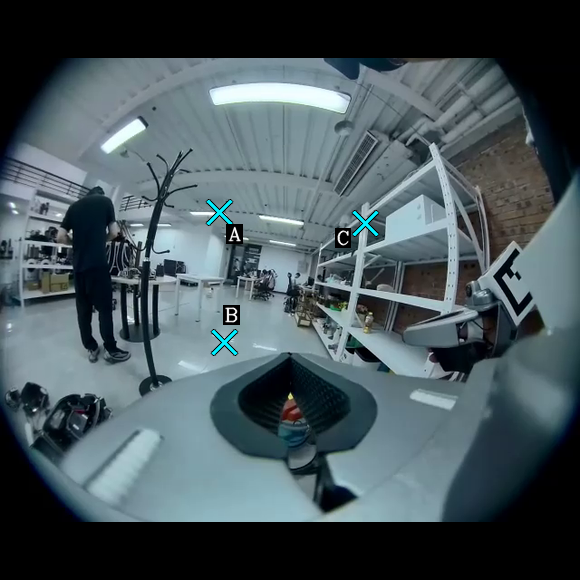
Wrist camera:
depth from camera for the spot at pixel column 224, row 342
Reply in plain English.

The spot at pixel column 224, row 342 has a depth from the camera of 1.7 metres.

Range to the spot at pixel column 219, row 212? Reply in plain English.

The camera's distance to the spot at pixel column 219, row 212 comes out to 3.3 metres.

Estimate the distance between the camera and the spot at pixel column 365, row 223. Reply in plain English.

The spot at pixel column 365, row 223 appears at a camera distance of 1.3 metres.

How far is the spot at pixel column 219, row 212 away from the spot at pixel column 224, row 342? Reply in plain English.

The spot at pixel column 219, row 212 and the spot at pixel column 224, row 342 sit about 3.4 metres from each other.

